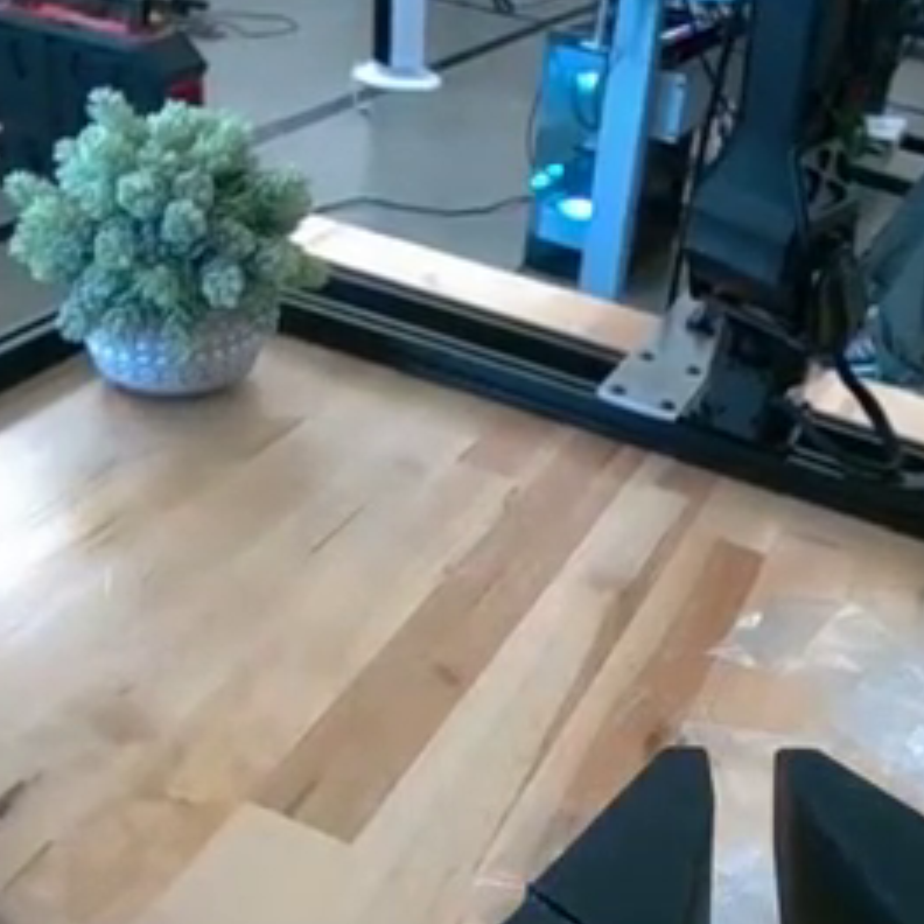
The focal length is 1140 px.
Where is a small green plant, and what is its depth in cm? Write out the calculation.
Position in the image: (159, 229)
Edge pixels: (12, 241), (305, 188)
Apparent size = sqrt((305 - 12)^2 + (241 - 188)^2) = 298 px
Actual size: about 14.7 cm
Distance = focal length * actual size / apparent size = 1140 * 14.7 / 298 = 56.2 cm
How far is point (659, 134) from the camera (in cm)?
213.0
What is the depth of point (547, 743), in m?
0.460
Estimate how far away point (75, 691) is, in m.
0.442
